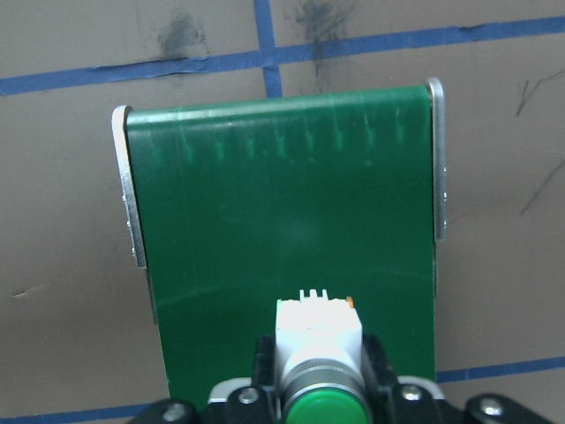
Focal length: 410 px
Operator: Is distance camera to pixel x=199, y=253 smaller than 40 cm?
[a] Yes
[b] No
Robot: a
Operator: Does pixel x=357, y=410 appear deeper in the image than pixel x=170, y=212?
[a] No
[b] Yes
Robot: a
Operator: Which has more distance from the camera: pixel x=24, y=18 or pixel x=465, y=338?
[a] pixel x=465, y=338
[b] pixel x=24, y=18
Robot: a
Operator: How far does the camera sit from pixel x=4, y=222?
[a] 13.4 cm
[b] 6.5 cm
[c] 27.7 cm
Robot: c
